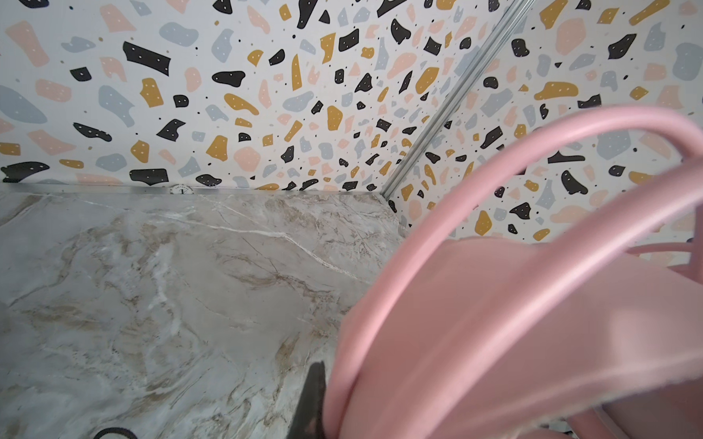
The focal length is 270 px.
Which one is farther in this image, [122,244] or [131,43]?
[122,244]

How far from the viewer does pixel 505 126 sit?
69.2 centimetres

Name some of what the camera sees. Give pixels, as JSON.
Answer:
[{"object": "headband", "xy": [498, 308]}]

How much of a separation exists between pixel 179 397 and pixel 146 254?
199mm

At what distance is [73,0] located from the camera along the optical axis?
289 mm

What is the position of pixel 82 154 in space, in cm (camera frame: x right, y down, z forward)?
(-41.5, -9.3, 39.1)

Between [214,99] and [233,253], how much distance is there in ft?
0.805

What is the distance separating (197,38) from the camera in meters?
0.374

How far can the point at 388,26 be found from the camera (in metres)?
0.521

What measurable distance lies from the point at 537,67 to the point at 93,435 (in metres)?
0.947

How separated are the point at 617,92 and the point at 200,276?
33.02 inches

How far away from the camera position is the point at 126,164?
0.435 metres

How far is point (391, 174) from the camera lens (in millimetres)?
896

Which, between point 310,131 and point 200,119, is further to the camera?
point 310,131

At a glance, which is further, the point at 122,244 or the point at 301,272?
the point at 301,272

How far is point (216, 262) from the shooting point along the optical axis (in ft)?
1.411

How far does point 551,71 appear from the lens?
2.053 ft

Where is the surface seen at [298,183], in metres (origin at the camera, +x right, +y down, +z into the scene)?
(-0.142, -0.086, 0.692)
